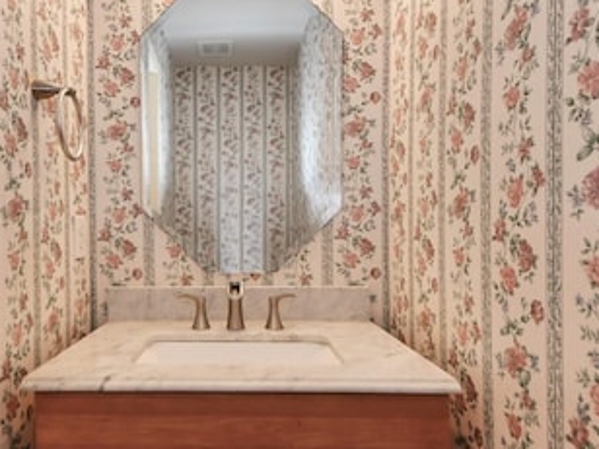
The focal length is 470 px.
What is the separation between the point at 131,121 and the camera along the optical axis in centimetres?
129

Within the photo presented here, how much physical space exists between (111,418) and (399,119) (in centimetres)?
102

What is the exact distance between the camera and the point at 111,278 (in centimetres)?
126

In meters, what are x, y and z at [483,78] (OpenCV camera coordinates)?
(0.32, -0.26, 0.94)

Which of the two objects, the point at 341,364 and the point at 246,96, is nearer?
the point at 341,364

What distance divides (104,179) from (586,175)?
1095 mm

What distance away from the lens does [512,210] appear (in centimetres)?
85

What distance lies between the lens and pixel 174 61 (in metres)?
1.29

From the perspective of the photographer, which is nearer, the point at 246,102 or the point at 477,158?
the point at 477,158

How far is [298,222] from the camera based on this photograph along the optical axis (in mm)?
1347

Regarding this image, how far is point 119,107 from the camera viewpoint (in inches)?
50.3

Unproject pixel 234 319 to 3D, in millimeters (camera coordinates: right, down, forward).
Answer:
(-180, 248, 1183)

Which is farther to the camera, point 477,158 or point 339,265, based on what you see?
point 339,265

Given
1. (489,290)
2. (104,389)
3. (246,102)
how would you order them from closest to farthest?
(104,389), (489,290), (246,102)

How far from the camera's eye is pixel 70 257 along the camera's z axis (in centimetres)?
109

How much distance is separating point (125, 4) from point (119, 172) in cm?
47

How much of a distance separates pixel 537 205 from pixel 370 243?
2.04 ft

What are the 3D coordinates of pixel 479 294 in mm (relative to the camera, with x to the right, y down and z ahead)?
(320, 134, 942)

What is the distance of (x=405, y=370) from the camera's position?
34.5 inches

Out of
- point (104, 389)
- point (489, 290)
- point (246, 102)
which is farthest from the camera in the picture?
point (246, 102)

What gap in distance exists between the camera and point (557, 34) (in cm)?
76

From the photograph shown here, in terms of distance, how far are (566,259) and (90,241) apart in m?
1.09

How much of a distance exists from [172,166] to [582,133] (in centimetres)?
94
